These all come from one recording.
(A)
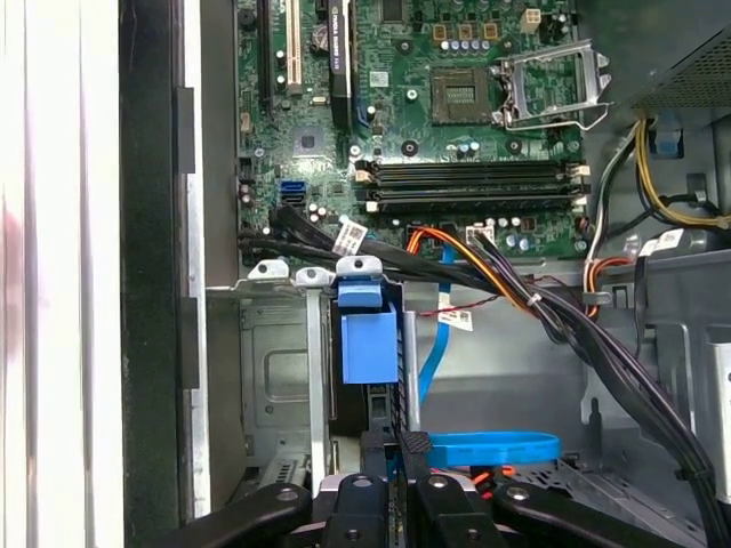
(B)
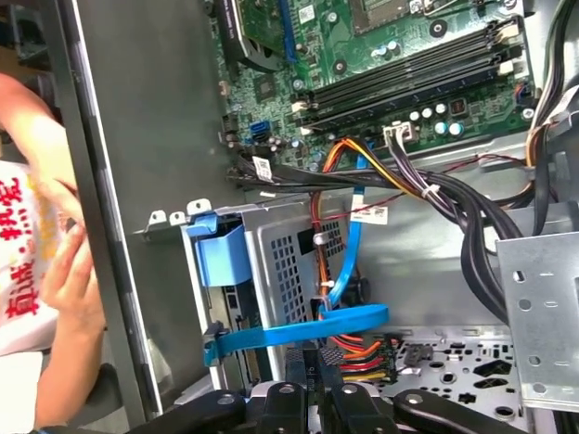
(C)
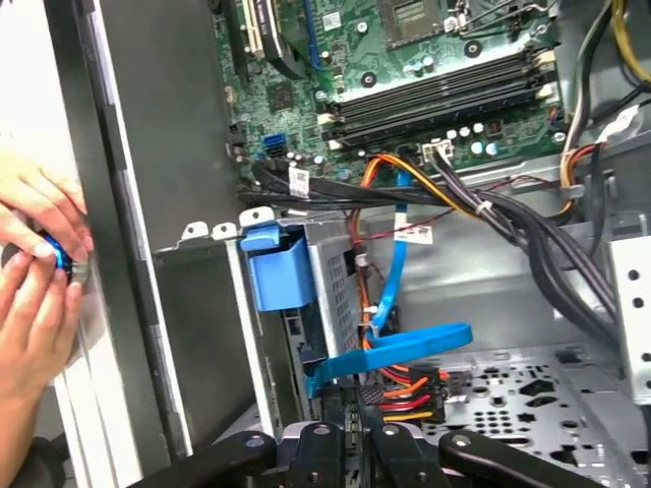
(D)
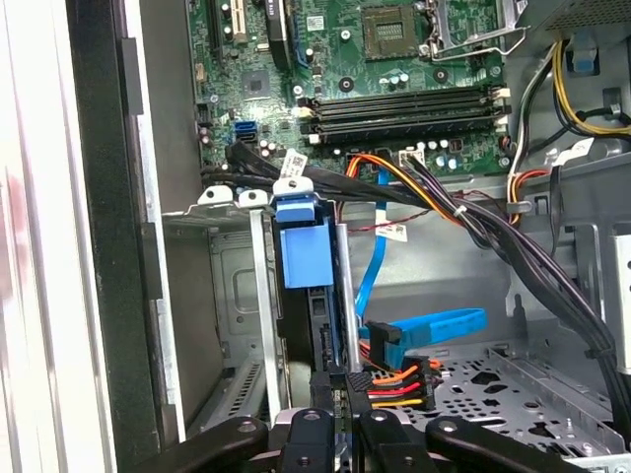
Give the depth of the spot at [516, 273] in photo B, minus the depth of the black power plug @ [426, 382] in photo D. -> -55mm.
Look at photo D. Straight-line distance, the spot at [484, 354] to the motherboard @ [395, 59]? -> 249mm.
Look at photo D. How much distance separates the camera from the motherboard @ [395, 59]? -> 307mm.
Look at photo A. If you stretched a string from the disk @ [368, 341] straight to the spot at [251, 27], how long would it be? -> 261mm.
